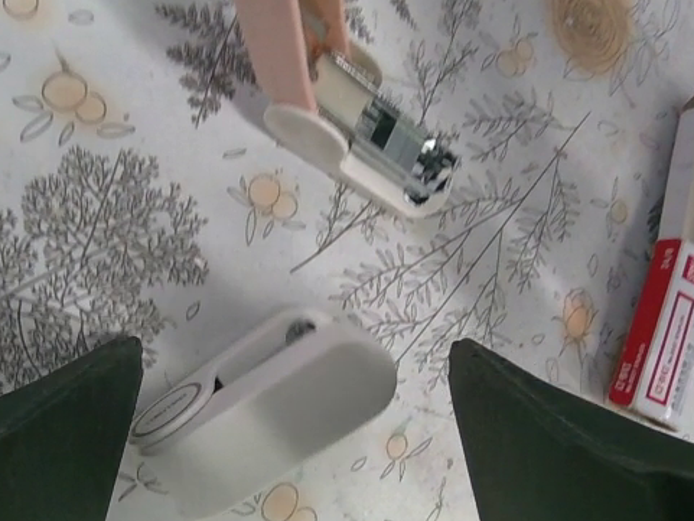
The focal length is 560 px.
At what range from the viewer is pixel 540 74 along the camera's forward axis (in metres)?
0.216

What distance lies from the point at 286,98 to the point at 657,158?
0.176 metres

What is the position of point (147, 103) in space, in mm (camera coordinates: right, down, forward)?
(-55, -43, 152)

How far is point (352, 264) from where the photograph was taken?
0.590ft

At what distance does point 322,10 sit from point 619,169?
15.4 centimetres

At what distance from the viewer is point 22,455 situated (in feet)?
0.275

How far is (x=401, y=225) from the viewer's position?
0.618 ft

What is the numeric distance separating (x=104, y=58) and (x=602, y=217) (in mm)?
189

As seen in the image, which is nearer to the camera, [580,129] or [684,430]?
[580,129]

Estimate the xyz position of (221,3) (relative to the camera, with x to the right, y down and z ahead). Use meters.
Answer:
(-0.037, -0.075, 0.162)

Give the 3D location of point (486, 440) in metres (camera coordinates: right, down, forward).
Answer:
(0.030, 0.039, 0.122)

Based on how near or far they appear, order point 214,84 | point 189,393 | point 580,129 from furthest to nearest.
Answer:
point 580,129, point 214,84, point 189,393

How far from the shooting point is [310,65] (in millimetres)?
149

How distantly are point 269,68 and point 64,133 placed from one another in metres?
0.057

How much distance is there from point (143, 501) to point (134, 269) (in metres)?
0.065

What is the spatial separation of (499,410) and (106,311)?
102mm

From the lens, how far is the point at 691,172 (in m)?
0.232

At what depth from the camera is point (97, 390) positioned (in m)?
0.115

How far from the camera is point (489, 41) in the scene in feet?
0.675

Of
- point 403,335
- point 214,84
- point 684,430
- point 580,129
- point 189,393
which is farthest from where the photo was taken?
point 684,430

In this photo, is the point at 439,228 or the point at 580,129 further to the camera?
the point at 580,129

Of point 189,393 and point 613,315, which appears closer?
point 189,393

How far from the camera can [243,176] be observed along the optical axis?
164mm
